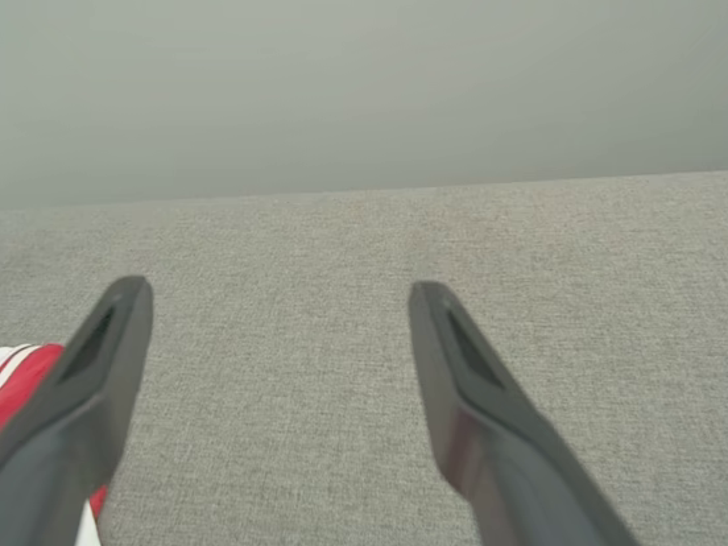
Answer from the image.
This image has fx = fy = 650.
Report the depth value at the point at (x=462, y=420). Answer in inches. Round it. Answer in a sentence. -> Relative to the camera, the point at (x=462, y=420) sits at a depth of 3 inches.
How far into the scene is the point at (x=185, y=367), counting from the camera? Answer in inches. Round it. Answer in a sentence. -> The camera's distance to the point at (x=185, y=367) comes out to 13 inches.
Estimate the distance between the camera and the point at (x=66, y=5). Answer in inches. Round it. Answer in a sentence. -> The point at (x=66, y=5) lies at roughly 24 inches from the camera.
From the camera, how far is the point at (x=576, y=342)? Answer in inches. Round it. Answer in a sentence. -> The z-distance from the camera to the point at (x=576, y=342) is 13 inches.
